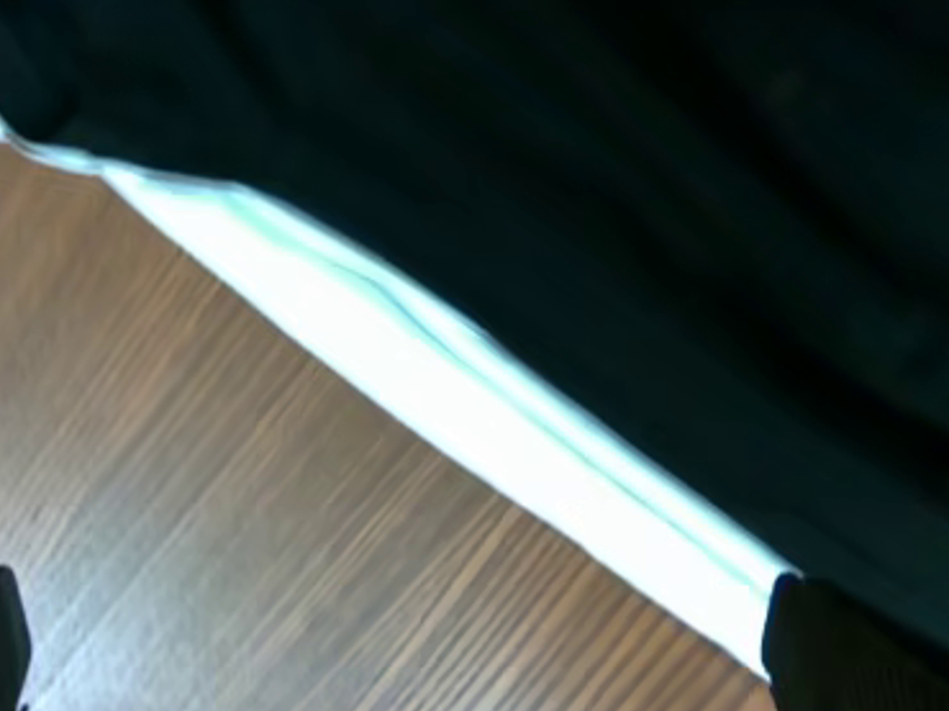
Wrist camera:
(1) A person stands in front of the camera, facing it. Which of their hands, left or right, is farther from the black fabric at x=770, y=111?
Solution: right
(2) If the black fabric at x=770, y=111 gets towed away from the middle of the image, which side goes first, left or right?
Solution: right
